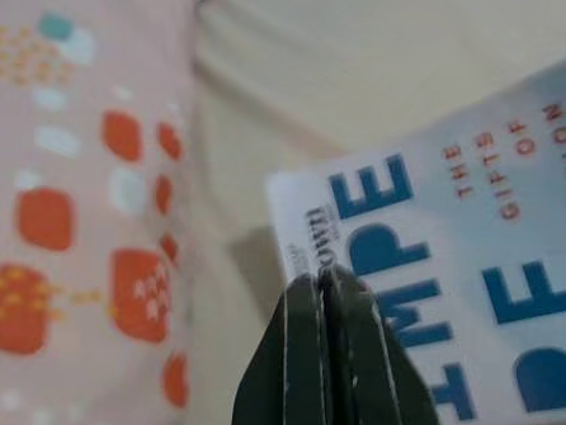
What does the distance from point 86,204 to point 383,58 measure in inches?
11.82

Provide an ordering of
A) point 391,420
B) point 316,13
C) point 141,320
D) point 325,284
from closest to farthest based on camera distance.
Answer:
1. point 391,420
2. point 325,284
3. point 141,320
4. point 316,13

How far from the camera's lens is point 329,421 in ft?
0.231

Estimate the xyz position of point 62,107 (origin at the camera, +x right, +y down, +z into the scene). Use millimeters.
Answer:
(-115, -55, 270)

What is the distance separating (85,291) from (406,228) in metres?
0.150

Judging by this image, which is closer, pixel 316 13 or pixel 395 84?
pixel 395 84

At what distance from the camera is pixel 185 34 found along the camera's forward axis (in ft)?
1.324

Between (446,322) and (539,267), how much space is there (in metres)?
0.048

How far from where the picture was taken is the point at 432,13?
487 millimetres

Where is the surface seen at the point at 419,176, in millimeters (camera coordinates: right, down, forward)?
(67, -17, 255)

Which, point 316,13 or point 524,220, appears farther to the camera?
point 316,13

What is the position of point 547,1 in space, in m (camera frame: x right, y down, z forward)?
(0.252, -0.201, 0.490)

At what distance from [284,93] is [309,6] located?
14.0cm

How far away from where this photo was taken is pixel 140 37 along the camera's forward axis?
35.1 centimetres

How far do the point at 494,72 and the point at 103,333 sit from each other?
1.185 feet

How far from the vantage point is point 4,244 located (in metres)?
0.210

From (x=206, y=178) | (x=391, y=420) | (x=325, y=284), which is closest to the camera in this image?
(x=391, y=420)

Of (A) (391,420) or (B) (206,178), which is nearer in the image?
(A) (391,420)

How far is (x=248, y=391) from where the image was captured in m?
0.077

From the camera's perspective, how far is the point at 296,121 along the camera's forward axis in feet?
1.315

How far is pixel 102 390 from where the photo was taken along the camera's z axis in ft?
0.656

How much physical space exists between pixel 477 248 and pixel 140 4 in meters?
0.295

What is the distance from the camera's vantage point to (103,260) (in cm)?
22.8
